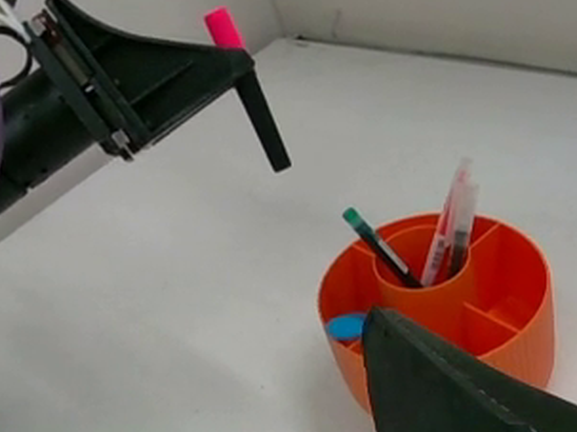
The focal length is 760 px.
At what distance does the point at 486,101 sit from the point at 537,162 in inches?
5.12

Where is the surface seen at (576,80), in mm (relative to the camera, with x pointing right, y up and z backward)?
(294, 140, -834)

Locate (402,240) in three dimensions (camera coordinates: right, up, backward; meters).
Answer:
(0.076, -0.017, -0.530)

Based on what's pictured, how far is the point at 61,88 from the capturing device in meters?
0.409

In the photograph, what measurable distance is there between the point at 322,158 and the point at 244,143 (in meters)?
0.118

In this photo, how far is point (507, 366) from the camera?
47.1cm

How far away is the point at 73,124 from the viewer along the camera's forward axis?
423mm

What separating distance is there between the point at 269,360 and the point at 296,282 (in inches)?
3.70

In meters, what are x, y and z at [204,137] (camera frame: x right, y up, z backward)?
(-0.108, 0.099, -0.959)

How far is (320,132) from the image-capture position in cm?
89.1

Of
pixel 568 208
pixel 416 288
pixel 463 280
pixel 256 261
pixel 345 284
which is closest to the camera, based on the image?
pixel 463 280

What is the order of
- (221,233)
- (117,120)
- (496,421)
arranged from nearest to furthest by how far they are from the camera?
1. (496,421)
2. (117,120)
3. (221,233)

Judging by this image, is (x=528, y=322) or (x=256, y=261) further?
(x=256, y=261)

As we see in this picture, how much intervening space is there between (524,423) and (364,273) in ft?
1.527

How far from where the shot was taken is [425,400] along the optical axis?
11.6 cm

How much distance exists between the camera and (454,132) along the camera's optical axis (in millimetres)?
821

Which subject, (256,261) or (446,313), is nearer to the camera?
(446,313)

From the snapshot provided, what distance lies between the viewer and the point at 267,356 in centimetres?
63.3

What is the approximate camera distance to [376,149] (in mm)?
834

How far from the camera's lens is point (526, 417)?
0.094 m

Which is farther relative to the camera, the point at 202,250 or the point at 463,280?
the point at 202,250

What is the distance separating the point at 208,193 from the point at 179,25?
31.5 centimetres

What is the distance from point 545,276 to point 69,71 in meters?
0.316
